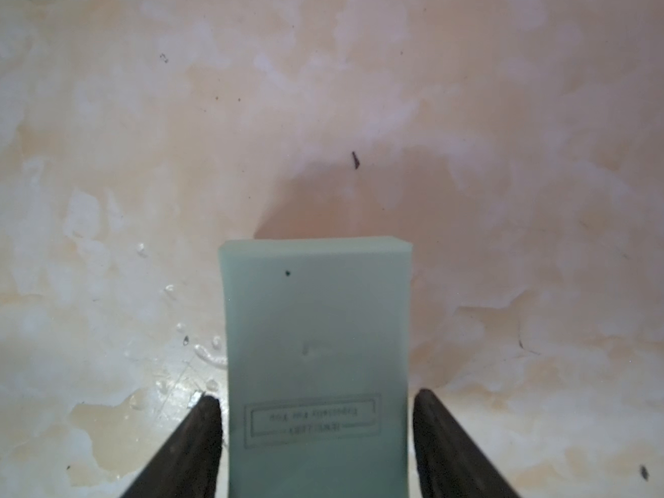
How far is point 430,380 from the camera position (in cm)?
13.2

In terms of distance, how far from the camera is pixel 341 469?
0.302 ft

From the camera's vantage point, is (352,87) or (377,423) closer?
(377,423)

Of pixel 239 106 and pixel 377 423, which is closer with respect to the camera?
pixel 377 423

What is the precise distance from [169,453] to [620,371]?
15.0 cm

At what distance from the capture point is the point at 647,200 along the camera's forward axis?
4.96 inches

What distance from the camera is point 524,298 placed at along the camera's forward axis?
129 mm

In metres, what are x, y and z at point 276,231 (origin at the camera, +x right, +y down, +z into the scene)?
(-0.021, -0.007, 0.127)

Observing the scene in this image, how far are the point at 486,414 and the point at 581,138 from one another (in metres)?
0.100

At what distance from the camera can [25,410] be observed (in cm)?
13.3

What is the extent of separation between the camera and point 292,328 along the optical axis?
0.088m

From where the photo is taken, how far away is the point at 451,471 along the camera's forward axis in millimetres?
75

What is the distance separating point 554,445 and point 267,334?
0.388 feet

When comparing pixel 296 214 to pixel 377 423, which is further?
pixel 296 214

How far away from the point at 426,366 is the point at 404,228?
4.9cm

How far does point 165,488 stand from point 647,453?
163 millimetres

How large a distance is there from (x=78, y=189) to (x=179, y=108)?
4.9 cm

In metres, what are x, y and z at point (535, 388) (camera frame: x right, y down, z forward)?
(0.074, 0.047, 0.132)

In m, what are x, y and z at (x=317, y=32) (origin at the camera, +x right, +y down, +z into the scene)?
(-0.006, -0.075, 0.120)

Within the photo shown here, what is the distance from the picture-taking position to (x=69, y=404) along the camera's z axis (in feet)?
0.435

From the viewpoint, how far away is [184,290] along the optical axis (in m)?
0.128
